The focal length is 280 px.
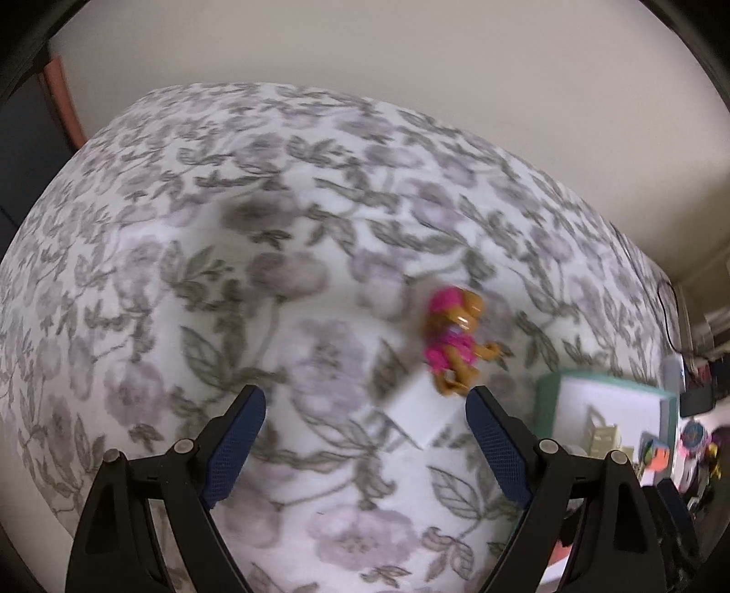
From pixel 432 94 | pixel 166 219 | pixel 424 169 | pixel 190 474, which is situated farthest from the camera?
pixel 432 94

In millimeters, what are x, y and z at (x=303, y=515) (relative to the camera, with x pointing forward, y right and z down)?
(152, -41, 137)

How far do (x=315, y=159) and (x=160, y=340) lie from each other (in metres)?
0.236

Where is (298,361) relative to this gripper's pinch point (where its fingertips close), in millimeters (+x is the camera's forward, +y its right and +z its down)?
(61, -46, -1)

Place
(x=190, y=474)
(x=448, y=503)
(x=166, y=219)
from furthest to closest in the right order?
(x=166, y=219), (x=448, y=503), (x=190, y=474)

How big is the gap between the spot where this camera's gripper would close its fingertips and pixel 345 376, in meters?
0.064

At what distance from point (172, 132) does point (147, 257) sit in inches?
9.89

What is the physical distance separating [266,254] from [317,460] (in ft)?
0.538

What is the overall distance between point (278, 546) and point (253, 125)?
45.2 cm

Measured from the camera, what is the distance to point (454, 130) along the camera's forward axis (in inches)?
12.94

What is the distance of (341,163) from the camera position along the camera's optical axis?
0.884ft

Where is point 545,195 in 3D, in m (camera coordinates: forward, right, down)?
(0.304, 0.253, -0.165)

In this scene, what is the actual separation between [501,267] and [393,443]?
0.603ft

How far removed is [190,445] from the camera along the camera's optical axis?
0.068 metres

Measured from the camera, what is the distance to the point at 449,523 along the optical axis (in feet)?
0.518

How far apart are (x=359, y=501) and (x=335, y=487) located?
1.9cm

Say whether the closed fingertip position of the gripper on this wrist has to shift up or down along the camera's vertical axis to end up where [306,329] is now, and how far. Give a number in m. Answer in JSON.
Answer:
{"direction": "up", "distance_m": 0.023}

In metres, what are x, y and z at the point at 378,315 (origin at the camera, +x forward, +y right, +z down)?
(0.212, 0.011, 0.001)

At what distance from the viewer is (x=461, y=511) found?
162mm

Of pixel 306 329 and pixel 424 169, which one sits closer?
pixel 306 329

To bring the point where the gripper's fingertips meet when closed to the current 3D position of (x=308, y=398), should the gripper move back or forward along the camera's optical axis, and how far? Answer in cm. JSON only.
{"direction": "forward", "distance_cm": 5.3}

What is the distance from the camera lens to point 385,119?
31.8cm

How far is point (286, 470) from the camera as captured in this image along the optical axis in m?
0.163

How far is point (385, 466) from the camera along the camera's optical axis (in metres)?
0.172

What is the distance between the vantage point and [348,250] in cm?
23.0

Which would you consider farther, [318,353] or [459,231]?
[459,231]

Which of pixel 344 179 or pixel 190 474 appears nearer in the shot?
pixel 190 474
